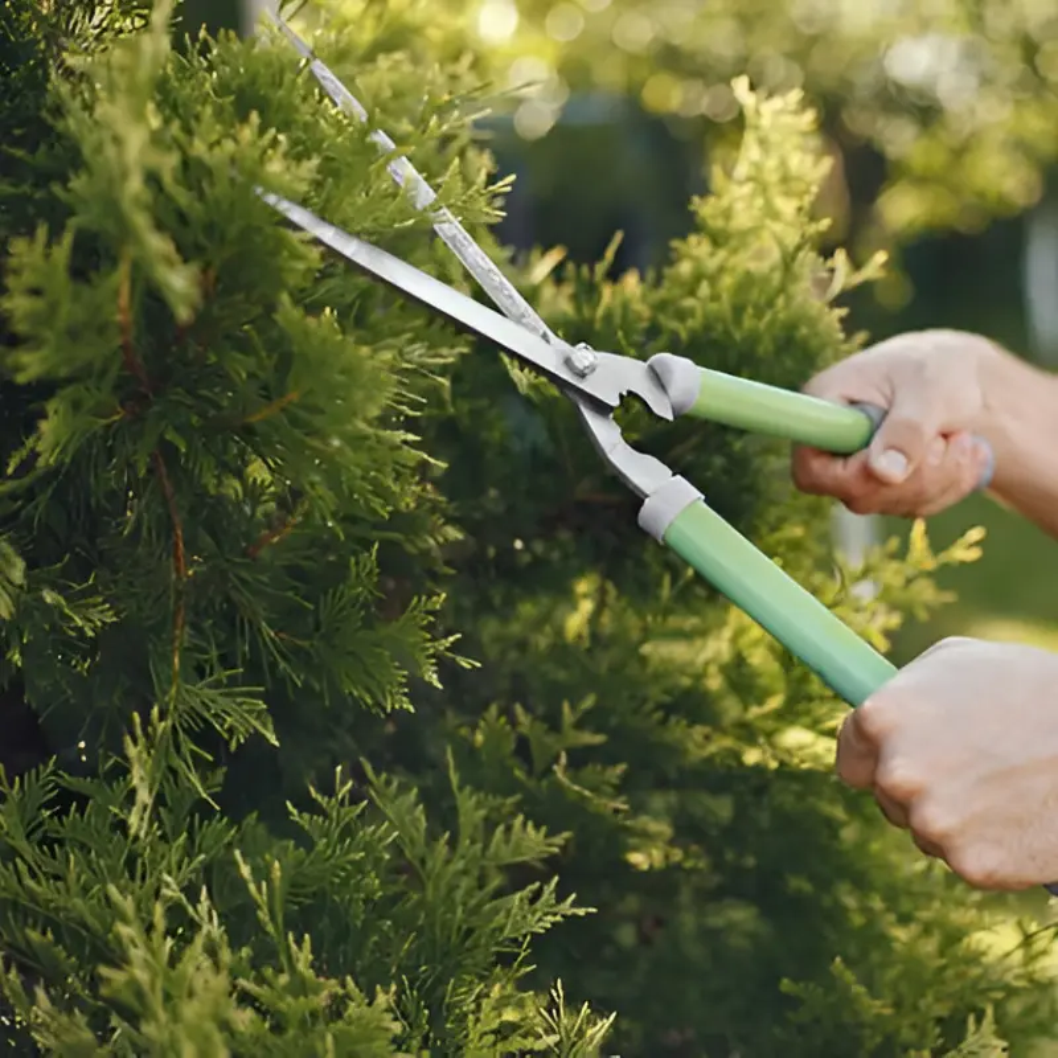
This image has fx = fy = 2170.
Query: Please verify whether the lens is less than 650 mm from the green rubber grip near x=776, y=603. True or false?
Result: false
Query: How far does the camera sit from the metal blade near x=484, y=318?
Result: about 1068 mm
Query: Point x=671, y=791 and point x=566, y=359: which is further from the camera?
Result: point x=671, y=791
